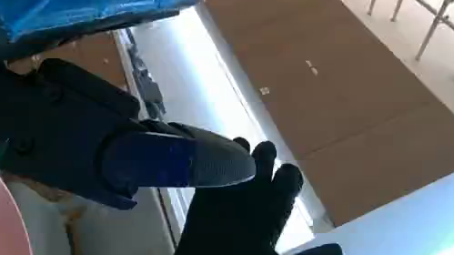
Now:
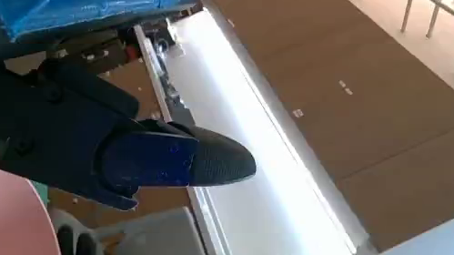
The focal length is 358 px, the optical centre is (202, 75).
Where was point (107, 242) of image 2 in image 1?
[68, 214]
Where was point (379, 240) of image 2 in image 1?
[335, 215]
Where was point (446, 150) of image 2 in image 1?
[401, 130]
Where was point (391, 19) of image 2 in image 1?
[359, 1]
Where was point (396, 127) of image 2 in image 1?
[357, 108]
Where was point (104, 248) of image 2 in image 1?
[65, 221]
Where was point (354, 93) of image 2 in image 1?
[319, 73]
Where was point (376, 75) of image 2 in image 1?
[341, 56]
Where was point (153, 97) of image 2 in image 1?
[120, 71]
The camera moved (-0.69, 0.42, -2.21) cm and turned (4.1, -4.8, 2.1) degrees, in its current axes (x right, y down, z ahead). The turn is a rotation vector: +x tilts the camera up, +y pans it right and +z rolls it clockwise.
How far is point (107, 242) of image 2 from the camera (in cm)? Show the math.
Same point in image 1: (68, 214)
Lens distortion: small
With the camera's turn undone = (68, 214) rotated by (-4.1, 4.8, -2.1) degrees = (103, 244)
Disparity in x = 103 − 107 = -4 px, too small to triangulate
Depth ≈ 155.7 cm
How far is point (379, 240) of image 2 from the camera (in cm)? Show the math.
Same point in image 1: (335, 215)
Lens distortion: small
With the camera's turn undone = (335, 215) rotated by (-4.1, 4.8, -2.1) degrees = (381, 245)
Disparity in y = 245 − 240 = 5 px, too small to triangulate
Depth ≈ 162.3 cm
